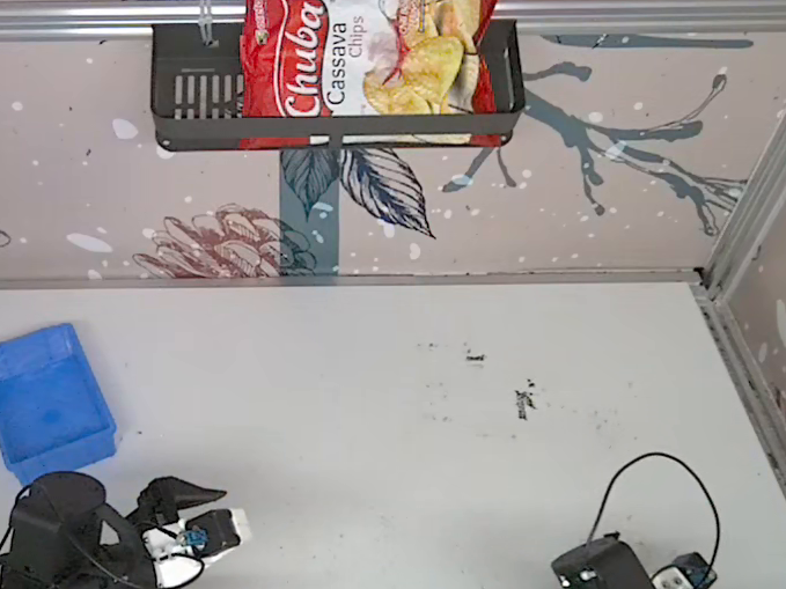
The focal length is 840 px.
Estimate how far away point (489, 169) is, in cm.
114.8
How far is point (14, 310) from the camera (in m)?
1.22
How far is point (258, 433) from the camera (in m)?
1.07
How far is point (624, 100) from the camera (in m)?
1.07
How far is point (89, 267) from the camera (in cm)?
126.2
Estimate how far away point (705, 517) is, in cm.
72.8
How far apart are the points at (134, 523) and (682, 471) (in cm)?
47.1
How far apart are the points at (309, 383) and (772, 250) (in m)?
0.69
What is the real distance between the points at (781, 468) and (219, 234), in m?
0.80
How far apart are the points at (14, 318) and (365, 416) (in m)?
0.53
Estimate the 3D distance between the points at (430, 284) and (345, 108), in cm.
42.5
